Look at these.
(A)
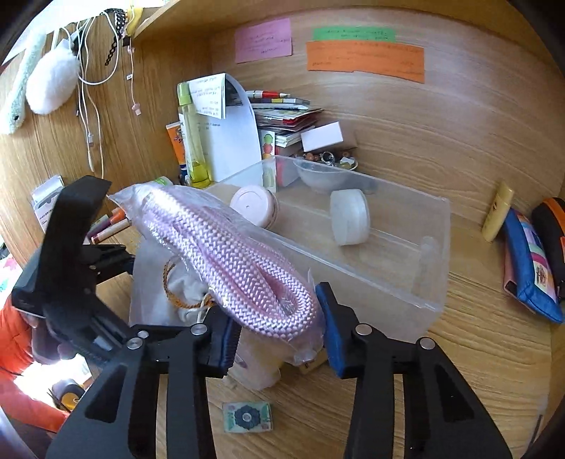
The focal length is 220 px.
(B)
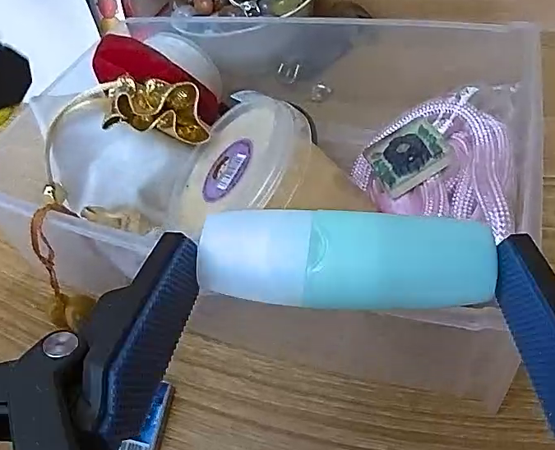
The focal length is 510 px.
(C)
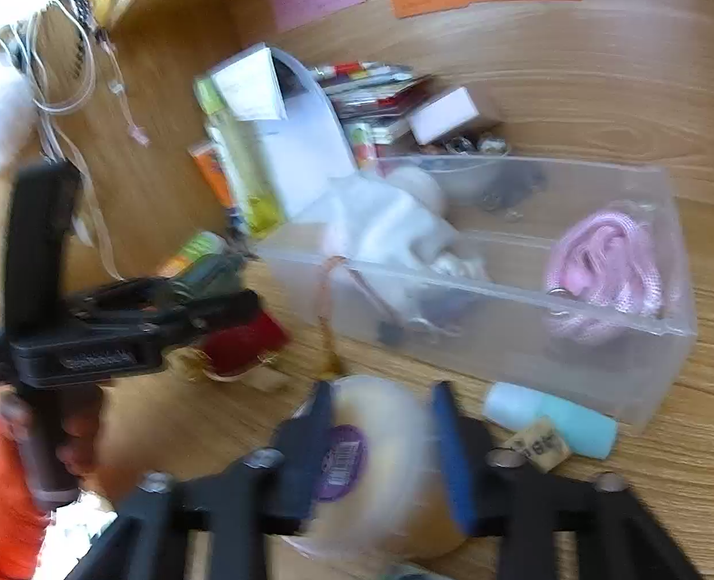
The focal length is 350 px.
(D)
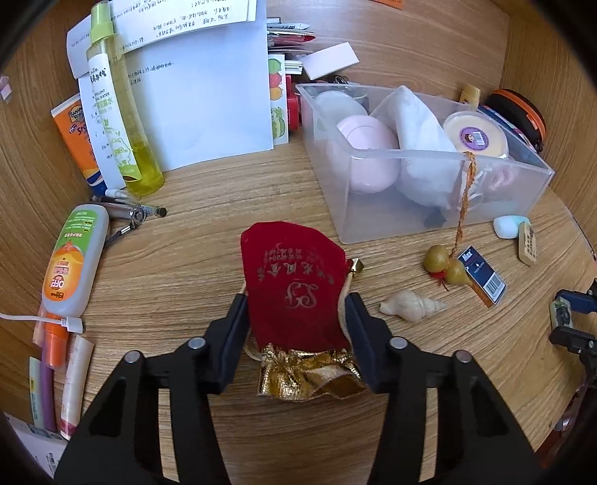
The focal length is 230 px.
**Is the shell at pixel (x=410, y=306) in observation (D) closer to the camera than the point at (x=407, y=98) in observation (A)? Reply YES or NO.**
YES

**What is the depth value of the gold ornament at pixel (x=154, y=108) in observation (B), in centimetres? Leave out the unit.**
20.5

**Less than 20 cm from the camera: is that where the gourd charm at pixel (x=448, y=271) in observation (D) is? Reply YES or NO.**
YES

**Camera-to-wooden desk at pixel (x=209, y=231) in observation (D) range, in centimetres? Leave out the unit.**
16.5

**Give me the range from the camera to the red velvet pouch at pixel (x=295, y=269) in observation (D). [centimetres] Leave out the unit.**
11.2

